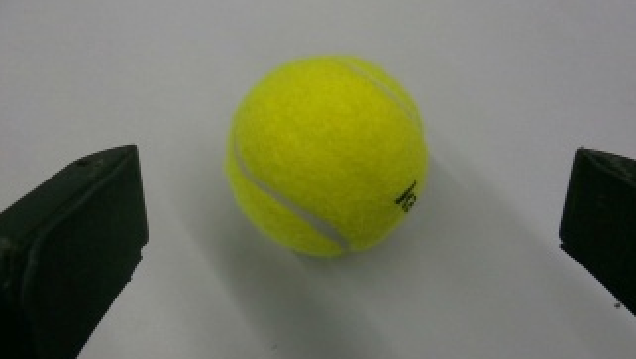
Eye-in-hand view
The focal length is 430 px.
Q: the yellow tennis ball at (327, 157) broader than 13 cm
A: No.
